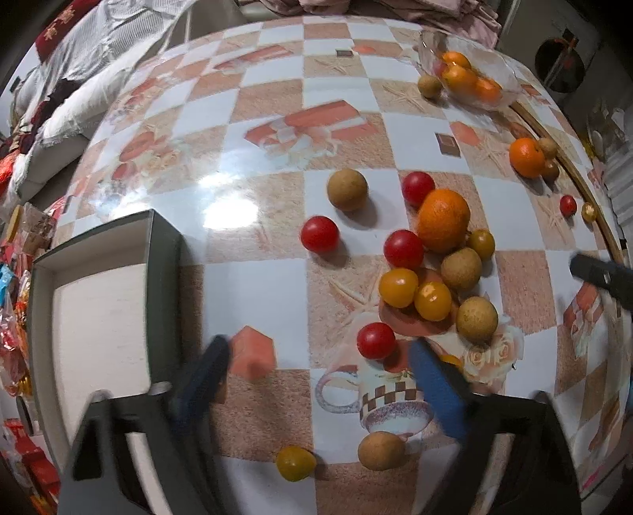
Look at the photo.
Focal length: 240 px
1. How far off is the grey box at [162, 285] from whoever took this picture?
approximately 11.8 cm
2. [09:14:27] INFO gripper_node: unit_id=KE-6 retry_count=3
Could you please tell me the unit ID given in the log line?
It is KE-6.
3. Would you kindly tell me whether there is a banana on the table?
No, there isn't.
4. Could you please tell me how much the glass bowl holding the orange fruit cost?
I'm sorry, but the photo doesn't show what the bowl cost.
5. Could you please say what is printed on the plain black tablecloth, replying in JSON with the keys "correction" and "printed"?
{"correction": "The tablecloth is not plain black; it has a white and brownish checked pattern.", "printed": "a cup, among other designs"}
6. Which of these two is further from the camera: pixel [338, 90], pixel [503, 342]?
pixel [338, 90]
